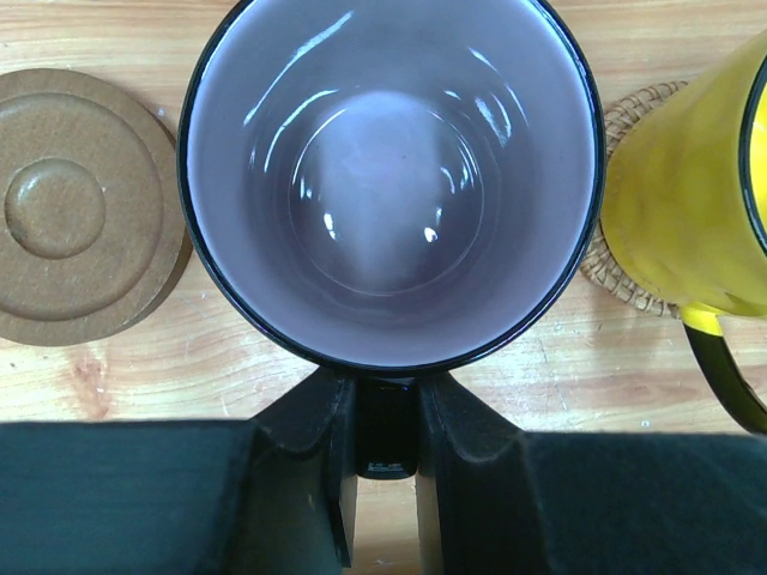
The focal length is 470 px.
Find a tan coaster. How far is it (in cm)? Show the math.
Pixel: (97, 248)
Edges: (95, 79), (95, 338)
Size in the image = 338 - 79 = 259 px
Actual size ~ 10.2 cm
Distance = focal length * actual size / size in the image = 470 * 10.2 / 259 = 18.5 cm
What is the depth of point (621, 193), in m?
0.166
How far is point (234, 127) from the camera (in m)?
0.104
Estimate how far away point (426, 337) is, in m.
0.109
